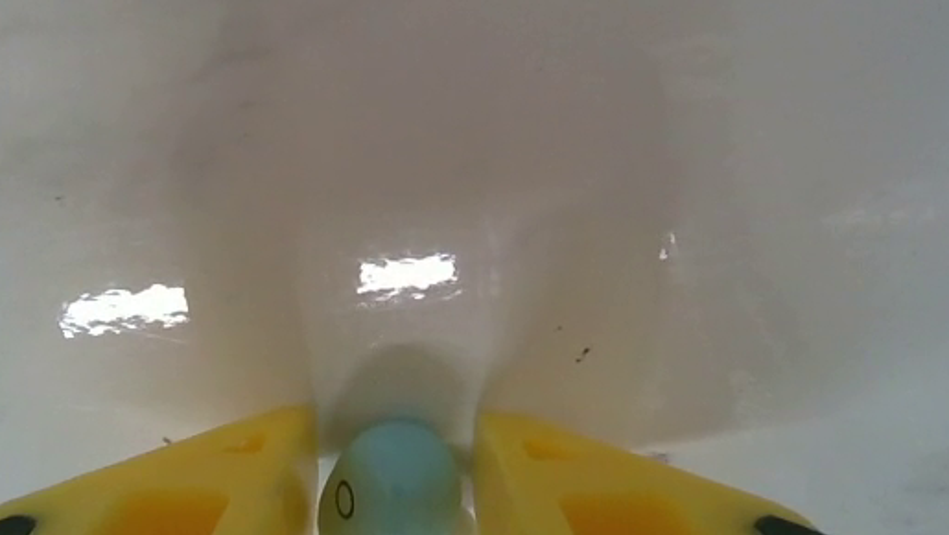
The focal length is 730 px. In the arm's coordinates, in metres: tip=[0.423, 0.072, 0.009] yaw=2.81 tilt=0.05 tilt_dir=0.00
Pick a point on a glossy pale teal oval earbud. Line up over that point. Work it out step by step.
Glossy pale teal oval earbud: pixel (387, 500)
Going straight down, the gripper lands at: (395, 440)
Error right in the picture ≈ 0.000 m
Error up in the picture ≈ 0.001 m
Picture right, in the arm's axes = (cos(yaw), sin(yaw)) = (cos(2.81), sin(2.81)) = (-0.946, 0.326)
Picture up, in the arm's axes = (-sin(yaw), cos(yaw)) = (-0.326, -0.946)
Move = error right × picture right + error up × picture up = 0.000 × (-0.946, 0.326) + 0.001 × (-0.326, -0.946) = (0.000, -0.001) m
New position = tip + move = (0.423, 0.072) + (0.000, -0.001) = (0.423, 0.071) m
Distance to move = √(0.000² + (-0.001)²) = 0.001 m
Lined up already (within 0.02 m)? 0.001 < 0.02, so yes
